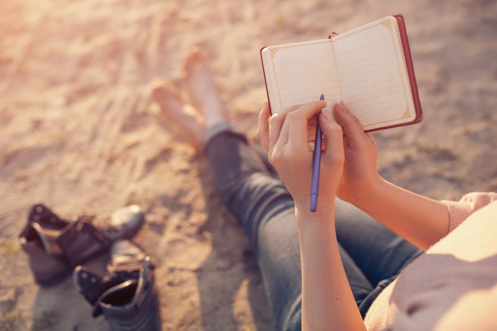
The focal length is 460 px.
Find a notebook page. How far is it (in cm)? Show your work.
Location: (374, 74)
Edges: (363, 27), (387, 125)
Span in the image = √((387 − 363)² + (125 − 27)²) = 101 px
Actual span ≈ 12.8 cm
Depth = focal length × actual span / span in the image = 460 × 12.8 / 101 = 58.3 cm
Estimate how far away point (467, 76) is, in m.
1.280
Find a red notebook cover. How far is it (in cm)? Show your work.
Location: (409, 72)
Edges: (259, 52), (415, 78)
Span in the image = √((415 − 259)² + (78 − 52)²) = 158 px
Actual span ≈ 19.4 cm
Depth = focal length × actual span / span in the image = 460 × 19.4 / 158 = 56.5 cm
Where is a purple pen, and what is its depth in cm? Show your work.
Location: (315, 163)
Edges: (313, 211), (322, 93)
Span in the image = √((322 − 313)² + (211 − 93)²) = 118 px
Actual span ≈ 13.5 cm
Depth = focal length × actual span / span in the image = 460 × 13.5 / 118 = 52.6 cm
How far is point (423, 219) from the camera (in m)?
0.636
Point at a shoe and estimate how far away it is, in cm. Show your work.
Location: (71, 240)
Edges: (25, 252), (143, 217)
Span in the image = √((143 − 25)² + (252 − 217)²) = 123 px
Actual span ≈ 25.5 cm
Depth = focal length × actual span / span in the image = 460 × 25.5 / 123 = 95.4 cm
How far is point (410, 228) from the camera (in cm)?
64.5
